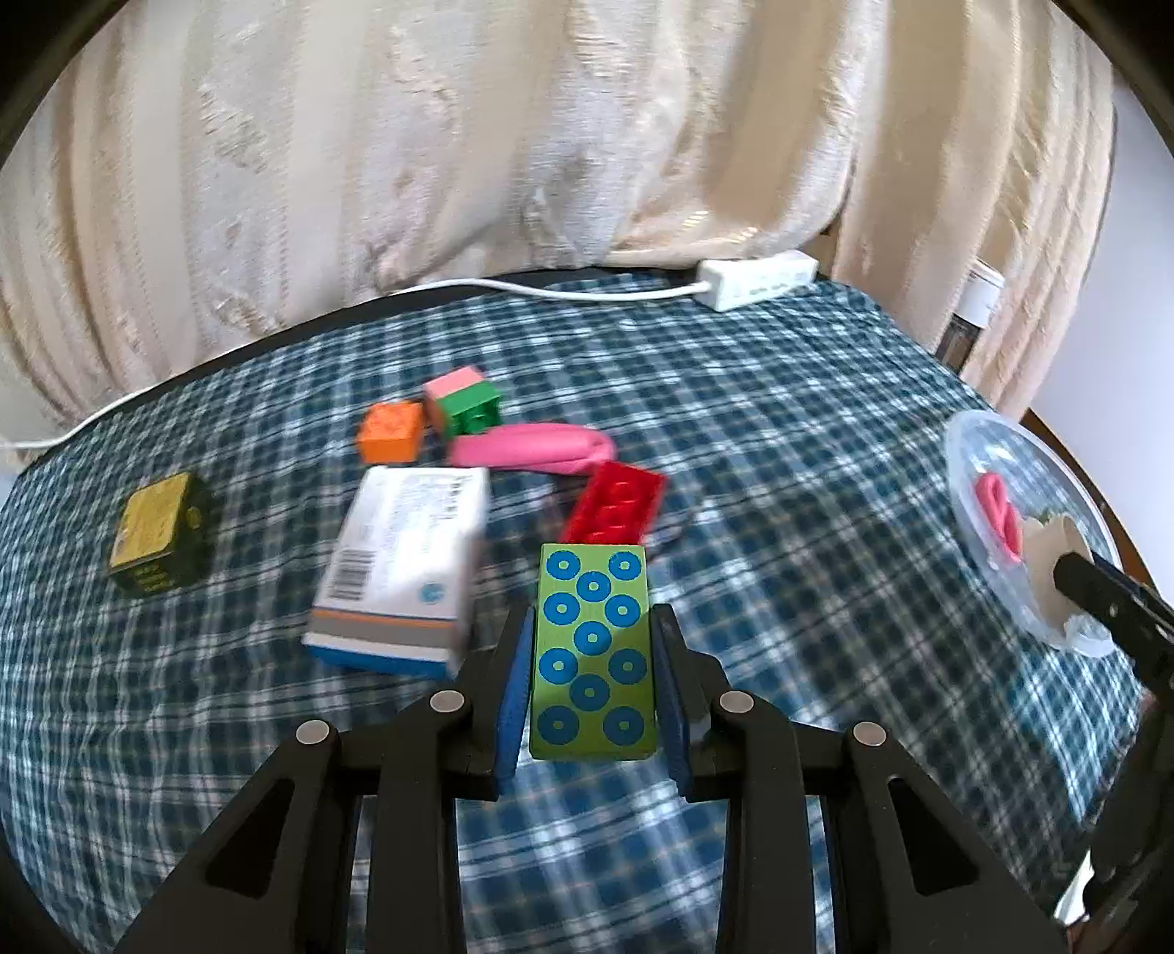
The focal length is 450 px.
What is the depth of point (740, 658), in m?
0.177
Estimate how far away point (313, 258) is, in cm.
32.0
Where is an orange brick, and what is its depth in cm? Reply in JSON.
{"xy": [391, 434], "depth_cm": 23.4}
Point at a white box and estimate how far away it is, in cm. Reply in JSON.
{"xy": [400, 566], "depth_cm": 17.6}
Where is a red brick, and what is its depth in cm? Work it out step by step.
Location: (617, 503)
Edges: (579, 497), (652, 523)
Span in pixels = √((652 − 579)² + (523 − 497)²) = 77 px
Physical span ≈ 3.5 cm
Distance from the camera = focal length × physical span / span in pixels = 450 × 3.5 / 77 = 20.5 cm
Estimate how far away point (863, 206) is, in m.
0.445
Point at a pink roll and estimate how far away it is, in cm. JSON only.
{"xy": [533, 446], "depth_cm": 22.1}
